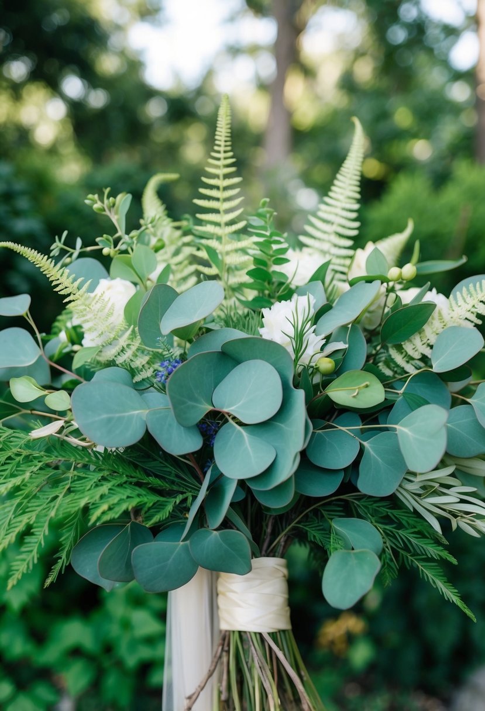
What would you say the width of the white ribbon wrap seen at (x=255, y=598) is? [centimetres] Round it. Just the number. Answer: 6
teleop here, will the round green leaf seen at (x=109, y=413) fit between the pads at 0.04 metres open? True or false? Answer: False
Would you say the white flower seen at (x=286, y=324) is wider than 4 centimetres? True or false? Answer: True
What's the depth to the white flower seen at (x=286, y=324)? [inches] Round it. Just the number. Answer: 22
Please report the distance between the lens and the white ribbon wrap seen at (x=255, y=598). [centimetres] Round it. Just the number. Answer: 60
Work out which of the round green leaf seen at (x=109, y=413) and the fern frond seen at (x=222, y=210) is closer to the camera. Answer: round green leaf
